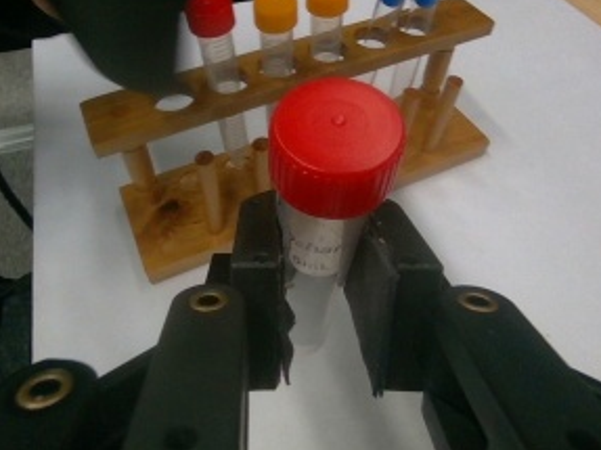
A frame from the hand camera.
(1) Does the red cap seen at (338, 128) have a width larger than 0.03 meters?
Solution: No.
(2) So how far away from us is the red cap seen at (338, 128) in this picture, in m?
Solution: 0.066
